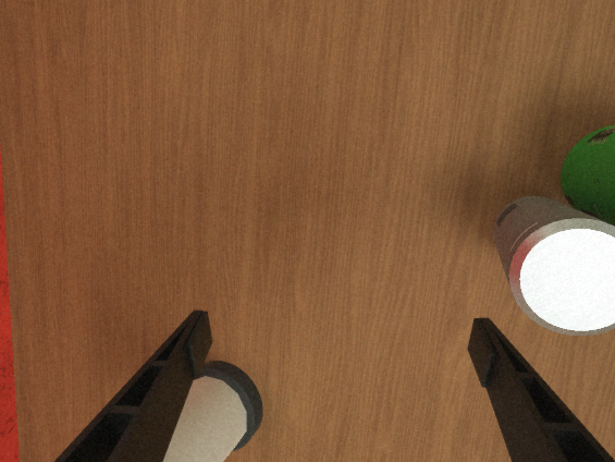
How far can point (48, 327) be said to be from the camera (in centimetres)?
51.0

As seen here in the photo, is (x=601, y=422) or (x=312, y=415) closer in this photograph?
(x=601, y=422)

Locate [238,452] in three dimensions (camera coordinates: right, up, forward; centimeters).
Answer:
(-7.3, -23.5, 42.8)

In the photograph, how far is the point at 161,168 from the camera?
0.41m

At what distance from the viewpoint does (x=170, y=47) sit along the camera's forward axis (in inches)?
14.97

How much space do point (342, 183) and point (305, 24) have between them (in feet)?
0.44

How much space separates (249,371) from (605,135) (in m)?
0.35

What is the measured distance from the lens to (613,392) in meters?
0.29

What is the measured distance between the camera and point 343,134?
331 millimetres

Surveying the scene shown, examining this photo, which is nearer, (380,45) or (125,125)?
(380,45)

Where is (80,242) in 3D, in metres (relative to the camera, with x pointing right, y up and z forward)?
(-0.260, -0.013, 0.466)

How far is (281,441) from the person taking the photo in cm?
40.5

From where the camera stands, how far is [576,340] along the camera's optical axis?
0.953 feet

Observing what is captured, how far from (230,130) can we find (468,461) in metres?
0.36

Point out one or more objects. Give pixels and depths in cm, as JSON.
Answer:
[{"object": "can", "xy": [569, 267], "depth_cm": 16.8}]

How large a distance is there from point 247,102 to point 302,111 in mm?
54

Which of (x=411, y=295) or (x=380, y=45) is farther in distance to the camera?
(x=411, y=295)

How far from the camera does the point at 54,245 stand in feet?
1.58
